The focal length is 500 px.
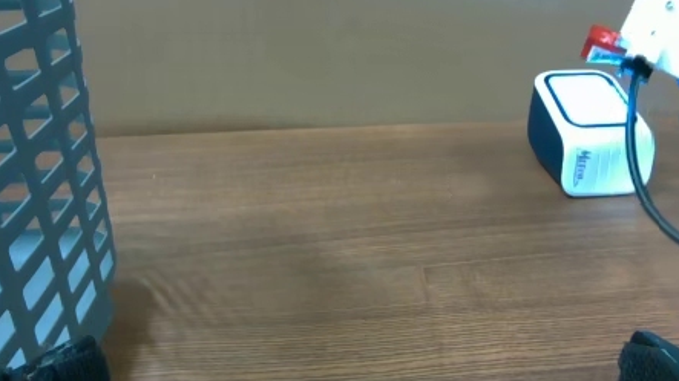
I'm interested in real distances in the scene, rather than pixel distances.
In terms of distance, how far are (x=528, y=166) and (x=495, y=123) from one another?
0.382 feet

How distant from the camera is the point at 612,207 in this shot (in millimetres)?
445

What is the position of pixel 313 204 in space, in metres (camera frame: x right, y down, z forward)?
(-0.024, 0.013, 0.471)

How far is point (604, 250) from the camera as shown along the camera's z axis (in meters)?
0.39

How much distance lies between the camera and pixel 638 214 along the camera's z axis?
1.414ft

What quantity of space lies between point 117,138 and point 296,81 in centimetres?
23.2

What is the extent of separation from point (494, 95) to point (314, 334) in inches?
16.38

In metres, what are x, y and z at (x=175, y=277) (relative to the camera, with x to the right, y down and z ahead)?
(-0.125, 0.067, 0.389)

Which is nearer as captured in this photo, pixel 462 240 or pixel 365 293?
pixel 365 293

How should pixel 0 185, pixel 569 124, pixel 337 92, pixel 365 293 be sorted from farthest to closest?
pixel 337 92
pixel 569 124
pixel 365 293
pixel 0 185

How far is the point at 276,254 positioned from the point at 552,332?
0.703 ft

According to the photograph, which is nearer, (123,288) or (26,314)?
(26,314)

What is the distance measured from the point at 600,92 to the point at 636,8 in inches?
6.36

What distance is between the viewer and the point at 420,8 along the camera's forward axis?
0.56 m

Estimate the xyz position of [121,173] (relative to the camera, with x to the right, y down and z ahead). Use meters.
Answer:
(-0.231, -0.018, 0.544)

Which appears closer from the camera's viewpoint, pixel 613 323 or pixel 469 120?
pixel 613 323

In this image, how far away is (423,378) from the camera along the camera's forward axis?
0.29m

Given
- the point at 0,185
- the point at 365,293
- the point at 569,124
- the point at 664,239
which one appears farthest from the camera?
the point at 569,124

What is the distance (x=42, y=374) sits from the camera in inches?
3.17

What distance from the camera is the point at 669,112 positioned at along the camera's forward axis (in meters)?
0.63

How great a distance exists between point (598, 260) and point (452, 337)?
148 millimetres

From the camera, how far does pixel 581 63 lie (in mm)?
597

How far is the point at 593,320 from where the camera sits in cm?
32.6
